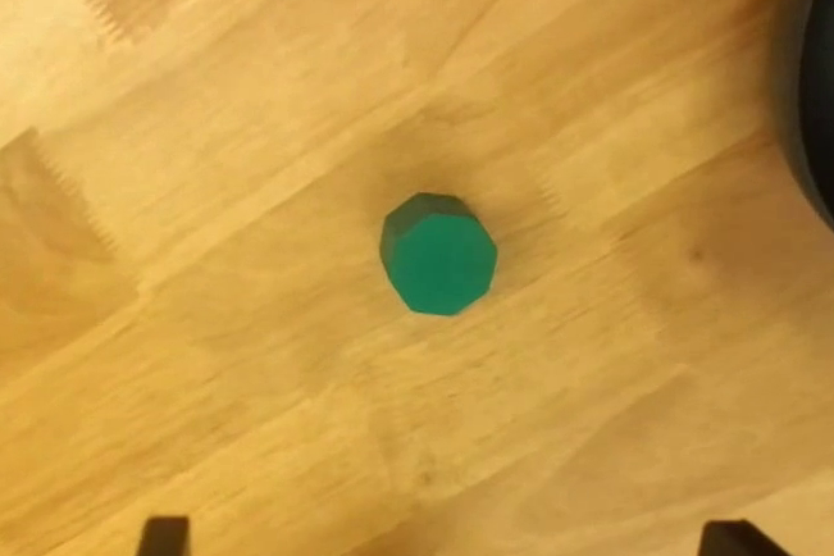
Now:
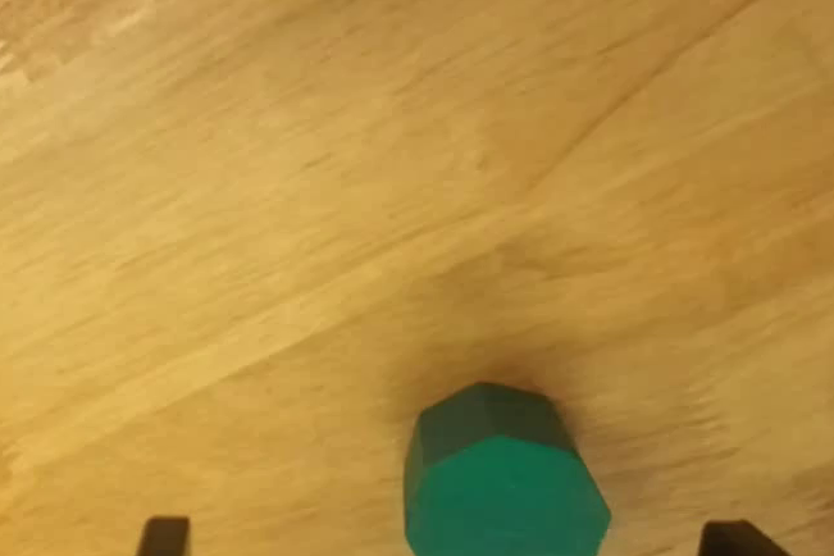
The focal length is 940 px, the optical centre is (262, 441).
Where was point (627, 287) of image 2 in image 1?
[494, 125]
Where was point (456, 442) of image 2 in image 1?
[411, 223]
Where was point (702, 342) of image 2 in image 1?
[540, 152]
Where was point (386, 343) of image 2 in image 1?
[361, 177]
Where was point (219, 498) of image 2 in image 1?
[269, 290]
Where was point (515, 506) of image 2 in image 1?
[447, 252]
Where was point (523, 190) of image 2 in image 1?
[430, 75]
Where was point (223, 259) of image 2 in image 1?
[259, 138]
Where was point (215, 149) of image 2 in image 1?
[249, 72]
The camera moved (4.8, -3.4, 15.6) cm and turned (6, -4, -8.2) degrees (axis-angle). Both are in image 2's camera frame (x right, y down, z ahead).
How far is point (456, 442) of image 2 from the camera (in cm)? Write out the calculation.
Same point in image 1: (411, 223)
Lens distortion: small
With the camera's turn undone = (411, 223) rotated by (-6, 4, 8.2) degrees = (498, 350)
Parallax in y = 350 - 442 = -92 px
Pixels from centre = 350 - 441 = -91 px
Depth = (focal length · move down - pixels from centre · move ahead) / parallax = (940 · (-3.4) - (-91) · 15.6) / (-92) = (-3196 - (-1419.6)) / (-92) = -1776.4 / (-92) = 19.3 cm
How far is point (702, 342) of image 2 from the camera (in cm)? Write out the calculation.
Same point in image 1: (540, 152)
Lens distortion: small
With the camera's turn undone = (540, 152) rotated by (-6, 4, 8.2) degrees = (637, 298)
Parallax in x = 637 - 702 = -65 px
Pixels from centre = 637 - 262 = 375 px
Depth = (focal length · move right - pixels from centre · move ahead) / parallax = (940 · 4.8 - 375 · 15.6) / (-65) = (4512 - 5850) / (-65) = -1338 / (-65) = 20.6 cm
